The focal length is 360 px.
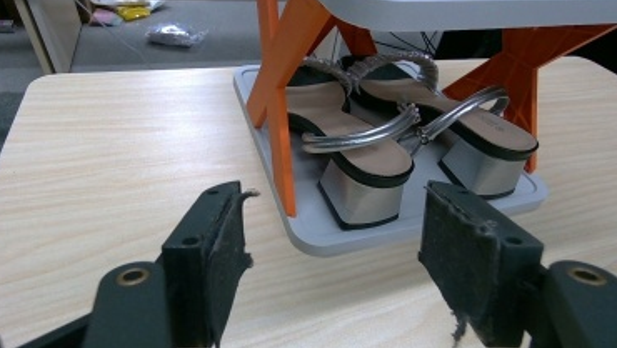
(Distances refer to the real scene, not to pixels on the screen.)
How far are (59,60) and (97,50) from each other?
29.3cm

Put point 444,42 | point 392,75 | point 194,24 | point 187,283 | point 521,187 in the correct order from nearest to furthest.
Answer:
point 187,283
point 521,187
point 392,75
point 444,42
point 194,24

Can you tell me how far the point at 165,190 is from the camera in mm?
285

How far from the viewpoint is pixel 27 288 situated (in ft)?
0.702

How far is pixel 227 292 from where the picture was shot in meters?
0.085

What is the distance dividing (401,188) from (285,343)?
0.128 metres

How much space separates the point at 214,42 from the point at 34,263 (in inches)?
75.88

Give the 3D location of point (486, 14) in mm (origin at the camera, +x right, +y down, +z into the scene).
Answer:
(77, -69, 158)

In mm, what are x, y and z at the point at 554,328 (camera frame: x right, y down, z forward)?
(43, 27, 63)

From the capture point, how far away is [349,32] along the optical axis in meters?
0.439

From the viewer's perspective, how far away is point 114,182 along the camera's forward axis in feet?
0.930

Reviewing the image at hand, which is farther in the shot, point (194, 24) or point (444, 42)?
point (194, 24)

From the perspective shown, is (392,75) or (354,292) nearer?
(354,292)

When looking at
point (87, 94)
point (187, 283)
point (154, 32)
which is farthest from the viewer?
point (154, 32)

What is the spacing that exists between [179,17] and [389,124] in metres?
2.261

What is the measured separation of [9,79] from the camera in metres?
1.470

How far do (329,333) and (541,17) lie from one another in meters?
0.201

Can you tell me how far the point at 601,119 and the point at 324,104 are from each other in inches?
14.54

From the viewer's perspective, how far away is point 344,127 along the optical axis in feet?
0.926

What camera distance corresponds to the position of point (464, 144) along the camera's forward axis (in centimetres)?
30.2

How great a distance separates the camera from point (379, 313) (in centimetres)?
23.2

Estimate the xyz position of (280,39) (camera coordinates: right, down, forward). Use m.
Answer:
(-0.017, -0.085, 0.229)
